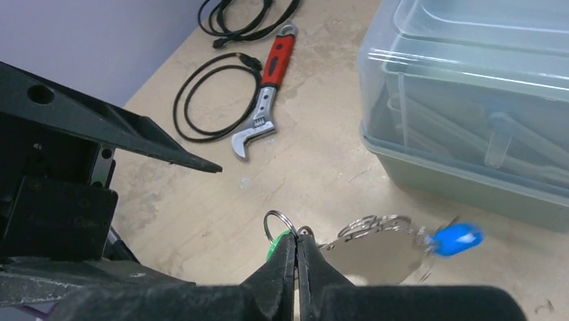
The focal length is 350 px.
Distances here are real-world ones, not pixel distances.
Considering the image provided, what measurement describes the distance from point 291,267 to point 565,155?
9.07 inches

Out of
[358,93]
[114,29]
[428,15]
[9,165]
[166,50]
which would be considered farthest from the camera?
[166,50]

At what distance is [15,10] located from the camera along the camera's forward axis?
1.746 feet

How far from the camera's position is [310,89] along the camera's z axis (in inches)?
20.71

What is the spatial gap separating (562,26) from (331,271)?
0.206 metres

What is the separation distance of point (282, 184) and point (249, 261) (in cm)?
10.9

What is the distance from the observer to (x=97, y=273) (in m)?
0.167

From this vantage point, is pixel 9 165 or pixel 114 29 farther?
pixel 114 29

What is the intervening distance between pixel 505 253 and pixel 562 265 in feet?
0.159

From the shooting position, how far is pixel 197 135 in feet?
1.868

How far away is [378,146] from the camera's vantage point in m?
0.314

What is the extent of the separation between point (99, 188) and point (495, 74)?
0.244 m

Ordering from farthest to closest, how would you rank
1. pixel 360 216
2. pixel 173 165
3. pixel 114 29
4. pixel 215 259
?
1. pixel 114 29
2. pixel 173 165
3. pixel 215 259
4. pixel 360 216

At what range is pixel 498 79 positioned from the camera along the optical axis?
0.674 feet

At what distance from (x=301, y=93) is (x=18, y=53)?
439 millimetres

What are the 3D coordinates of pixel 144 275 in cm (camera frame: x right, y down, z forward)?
(-7.1, 5.9, 17.7)

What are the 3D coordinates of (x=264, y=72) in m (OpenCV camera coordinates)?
(-0.031, -0.140, 0.559)

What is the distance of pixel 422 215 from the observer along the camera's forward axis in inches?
14.98

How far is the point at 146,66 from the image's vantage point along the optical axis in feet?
2.291

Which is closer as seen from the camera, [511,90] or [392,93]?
[511,90]

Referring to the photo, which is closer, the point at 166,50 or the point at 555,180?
the point at 555,180

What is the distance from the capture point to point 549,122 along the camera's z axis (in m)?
0.210

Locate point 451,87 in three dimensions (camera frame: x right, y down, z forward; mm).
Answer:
(111, -49, 226)
